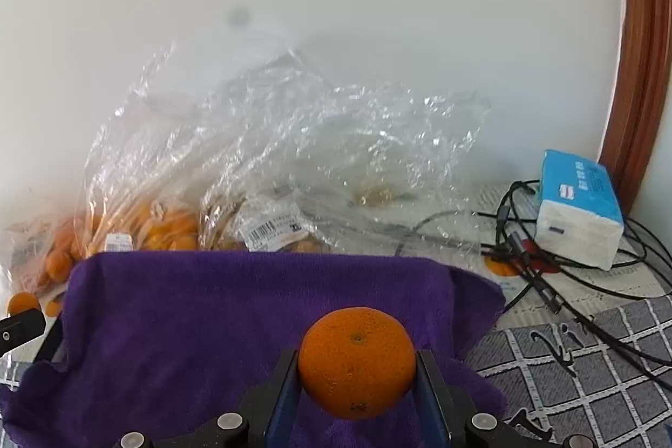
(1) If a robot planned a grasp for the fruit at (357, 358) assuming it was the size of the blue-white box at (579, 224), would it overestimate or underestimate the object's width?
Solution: overestimate
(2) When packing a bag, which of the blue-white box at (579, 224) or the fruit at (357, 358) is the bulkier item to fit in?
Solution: the blue-white box
